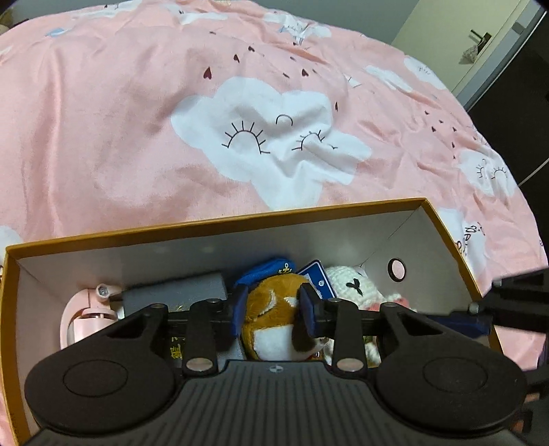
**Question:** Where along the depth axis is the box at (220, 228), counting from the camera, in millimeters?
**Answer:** ~122 mm

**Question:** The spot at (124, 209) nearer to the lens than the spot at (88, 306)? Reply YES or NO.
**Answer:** NO

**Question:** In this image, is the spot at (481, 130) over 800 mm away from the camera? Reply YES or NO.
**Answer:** YES

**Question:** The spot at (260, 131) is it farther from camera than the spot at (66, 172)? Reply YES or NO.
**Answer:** YES

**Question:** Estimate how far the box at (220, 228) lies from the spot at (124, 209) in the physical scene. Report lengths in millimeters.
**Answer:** ~115 mm

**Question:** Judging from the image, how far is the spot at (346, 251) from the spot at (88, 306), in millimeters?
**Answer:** ~196 mm

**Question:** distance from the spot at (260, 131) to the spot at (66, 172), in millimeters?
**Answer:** ~209 mm

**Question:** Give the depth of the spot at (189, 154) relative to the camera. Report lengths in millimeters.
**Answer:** ~222 mm

